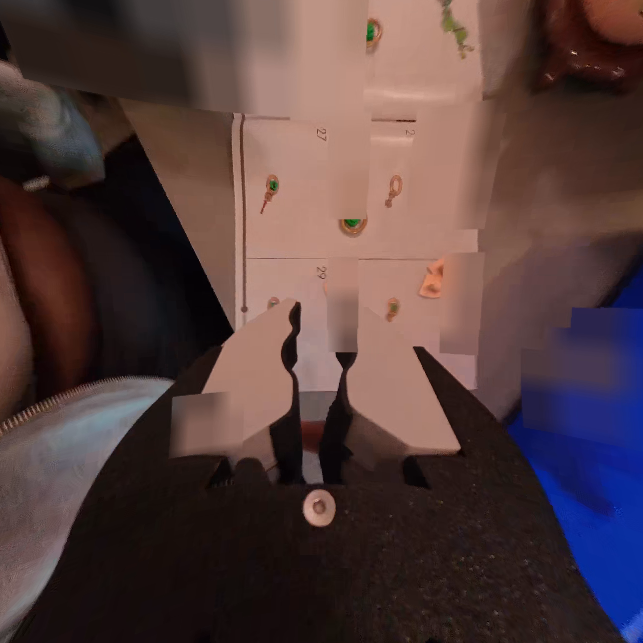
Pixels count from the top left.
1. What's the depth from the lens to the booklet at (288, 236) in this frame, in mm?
About 197 mm
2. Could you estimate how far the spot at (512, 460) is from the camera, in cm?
About 6.1 cm
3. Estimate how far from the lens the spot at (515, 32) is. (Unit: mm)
About 198 mm
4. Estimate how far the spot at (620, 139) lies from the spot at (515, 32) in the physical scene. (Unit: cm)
About 11.1 cm
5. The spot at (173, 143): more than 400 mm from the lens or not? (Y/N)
N
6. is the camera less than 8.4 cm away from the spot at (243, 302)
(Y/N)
N
